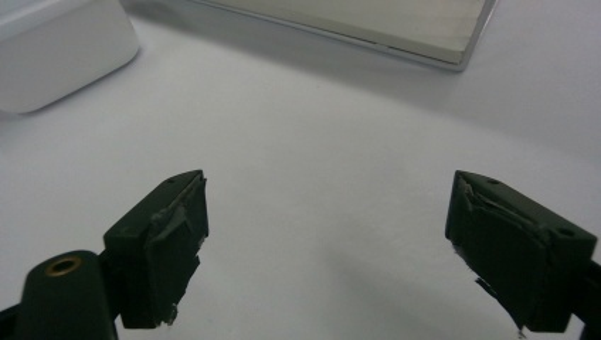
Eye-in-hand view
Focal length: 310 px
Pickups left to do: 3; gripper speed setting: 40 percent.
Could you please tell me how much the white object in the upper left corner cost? Sorry, the photo can't show its price.
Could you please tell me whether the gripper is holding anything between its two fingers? No, nothing is held.
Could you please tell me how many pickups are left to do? There are 3 pickups left to do.
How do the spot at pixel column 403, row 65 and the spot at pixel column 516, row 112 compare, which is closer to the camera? the spot at pixel column 516, row 112
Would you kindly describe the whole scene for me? Two dark gripper fingers reach in from the lower left and lower right over a plain white surface. Part of a smooth white object with rounded corners shows at the upper left, and a flat, pale item with a straight rim is partly visible along the top. The space between the fingers is empty.
